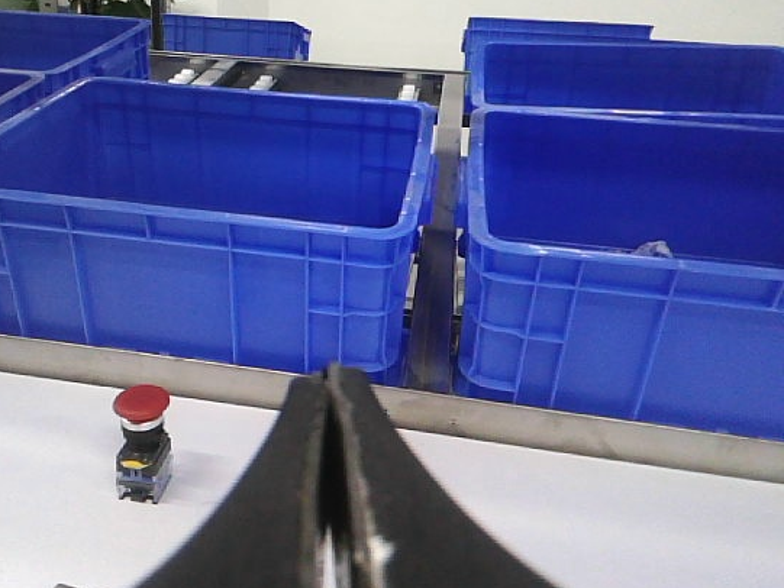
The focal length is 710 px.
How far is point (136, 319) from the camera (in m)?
0.629
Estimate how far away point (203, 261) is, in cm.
58.2
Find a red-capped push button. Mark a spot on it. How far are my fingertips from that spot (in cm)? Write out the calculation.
Where the fingertips would meet: at (334, 427), depth: about 11.7 cm
Red-capped push button: at (142, 443), depth: about 49.6 cm
Forward = object depth - fingertip depth = 49.6 - 11.7 = 37.9 cm
Right of the fingertips: about -12.3 cm
Down from the fingertips: about 11.5 cm
Total distance = sqrt(forward^2 + right^2 + down^2) = sqrt(37.9^2 + (-12.3)^2 + 11.5^2) = 41.5 cm
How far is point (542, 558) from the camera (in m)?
0.476
